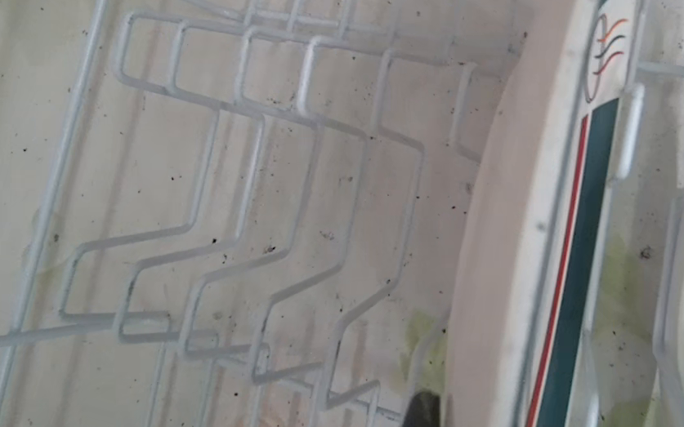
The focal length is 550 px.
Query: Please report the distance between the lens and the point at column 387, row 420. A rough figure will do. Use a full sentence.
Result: The range from the camera to the point at column 387, row 420 is 26 centimeters.
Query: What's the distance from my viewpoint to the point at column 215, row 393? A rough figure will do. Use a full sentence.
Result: The point at column 215, row 393 is at a depth of 30 centimeters.
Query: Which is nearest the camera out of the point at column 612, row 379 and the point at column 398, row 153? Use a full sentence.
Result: From the camera's viewpoint, the closer of the point at column 612, row 379 and the point at column 398, row 153 is the point at column 612, row 379.
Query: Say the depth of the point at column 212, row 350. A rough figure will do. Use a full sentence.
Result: The camera sees the point at column 212, row 350 at a depth of 30 centimeters.
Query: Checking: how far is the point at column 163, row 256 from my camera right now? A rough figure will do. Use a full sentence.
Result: Relative to the camera, the point at column 163, row 256 sits at a depth of 31 centimeters.
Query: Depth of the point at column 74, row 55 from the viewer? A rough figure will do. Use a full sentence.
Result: The point at column 74, row 55 appears at a camera distance of 34 centimeters.
